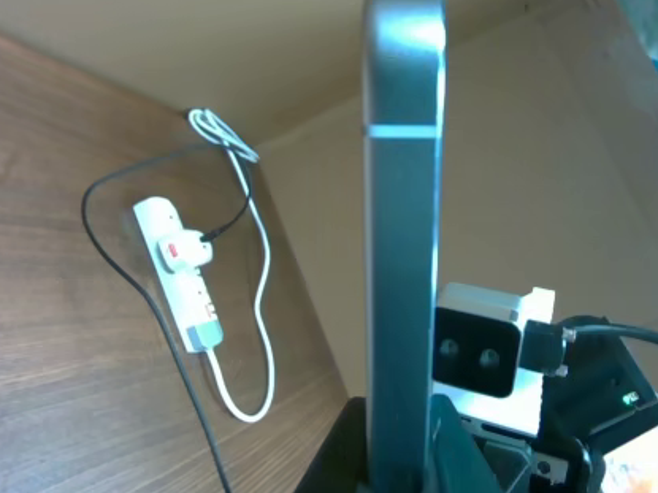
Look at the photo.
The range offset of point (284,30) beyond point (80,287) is 9.0 inches.
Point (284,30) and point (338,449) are 31.4 inches apart.
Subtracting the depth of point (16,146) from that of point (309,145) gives 20.1 inches.
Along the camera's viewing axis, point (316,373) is 37.3 inches out.
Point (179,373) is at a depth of 24.9 inches.
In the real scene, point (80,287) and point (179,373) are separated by 6.0 inches, point to point.
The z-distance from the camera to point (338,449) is 2.8 inches.
